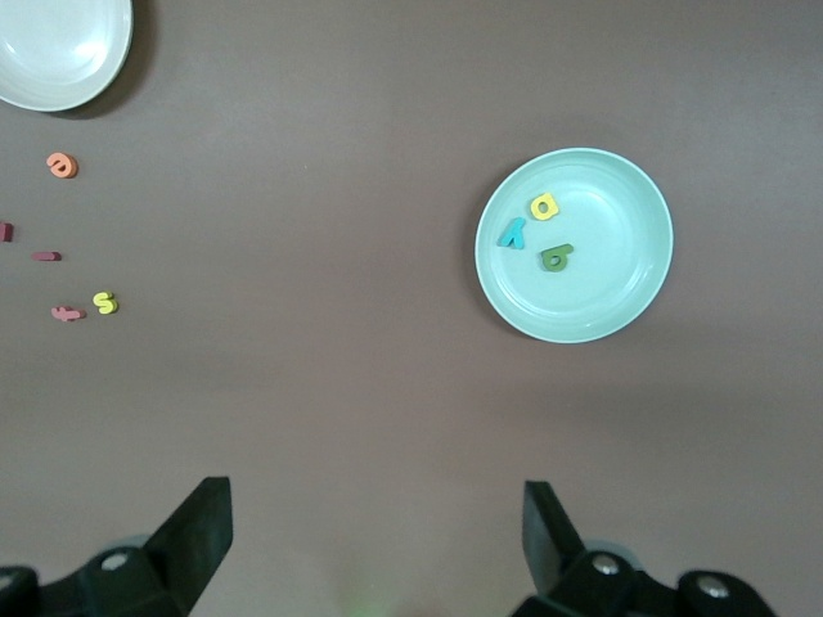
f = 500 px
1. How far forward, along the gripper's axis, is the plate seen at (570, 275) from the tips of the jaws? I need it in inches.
~14.8 in
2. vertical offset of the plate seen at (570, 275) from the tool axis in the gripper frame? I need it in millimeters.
Up by 54 mm
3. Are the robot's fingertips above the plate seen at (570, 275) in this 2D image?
No
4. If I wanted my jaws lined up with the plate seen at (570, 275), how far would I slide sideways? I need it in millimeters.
Right by 181 mm
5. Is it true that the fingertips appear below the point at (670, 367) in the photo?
Yes
